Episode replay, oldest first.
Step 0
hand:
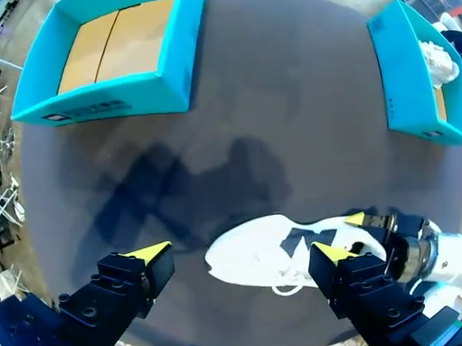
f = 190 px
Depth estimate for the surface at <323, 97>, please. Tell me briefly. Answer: It's about 30.0 cm away.
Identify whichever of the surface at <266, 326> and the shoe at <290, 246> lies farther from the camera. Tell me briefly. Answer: That would be the surface at <266, 326>.
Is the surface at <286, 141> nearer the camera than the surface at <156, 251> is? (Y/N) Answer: N
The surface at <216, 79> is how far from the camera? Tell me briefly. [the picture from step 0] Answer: 29.8 cm.
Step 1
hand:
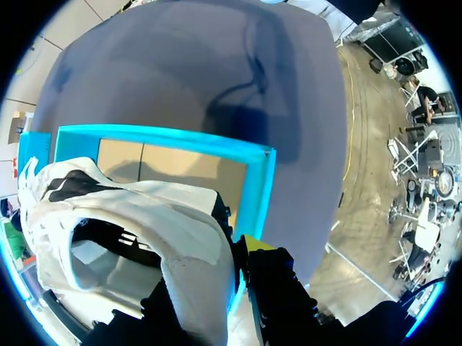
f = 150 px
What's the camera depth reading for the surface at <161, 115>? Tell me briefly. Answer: Approximately 27.3 cm.
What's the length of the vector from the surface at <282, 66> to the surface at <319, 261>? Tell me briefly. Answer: I get 48.6 cm.
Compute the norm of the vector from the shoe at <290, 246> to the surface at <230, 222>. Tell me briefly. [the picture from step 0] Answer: About 11.0 cm.
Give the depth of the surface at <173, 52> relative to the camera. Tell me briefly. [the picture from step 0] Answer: It's roughly 17.9 cm from the lens.
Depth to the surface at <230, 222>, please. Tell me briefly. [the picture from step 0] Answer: I'd say 31.6 cm.
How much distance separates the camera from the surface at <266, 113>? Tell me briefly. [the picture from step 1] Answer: It's 27.7 cm away.
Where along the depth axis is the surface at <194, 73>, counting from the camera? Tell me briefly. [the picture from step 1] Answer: The surface at <194, 73> sits about 26.8 cm away.
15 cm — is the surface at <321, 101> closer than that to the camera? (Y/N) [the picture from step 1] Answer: N
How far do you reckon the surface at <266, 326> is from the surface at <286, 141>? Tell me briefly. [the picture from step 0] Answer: Approximately 41.4 cm.
